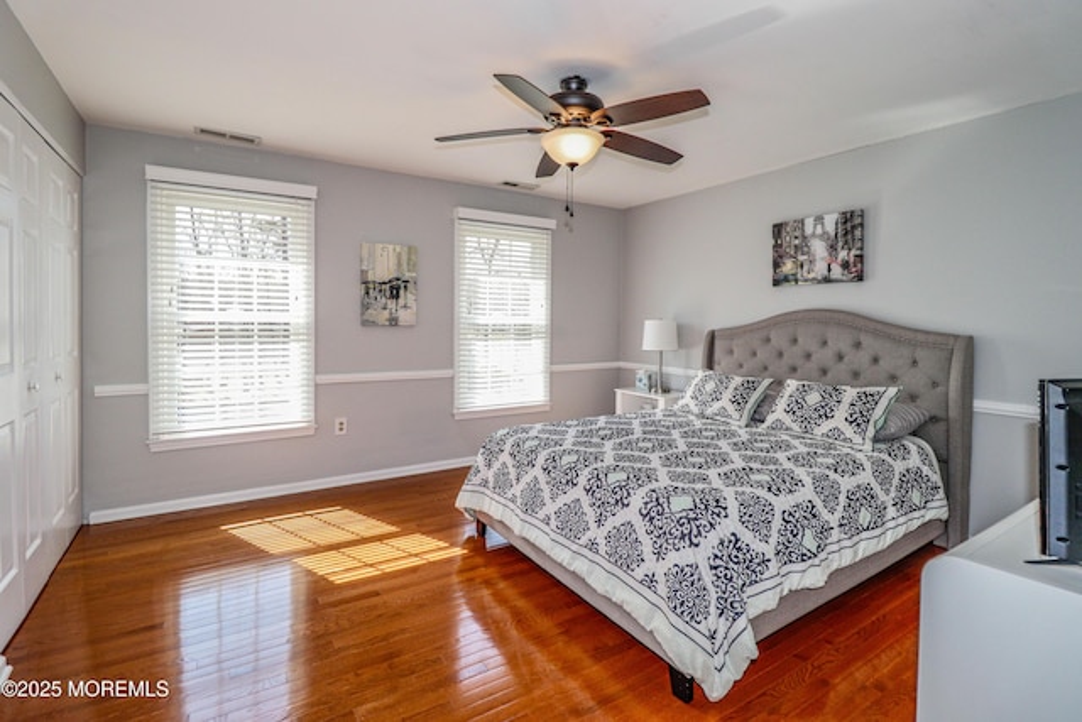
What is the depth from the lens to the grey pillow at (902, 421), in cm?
304.3
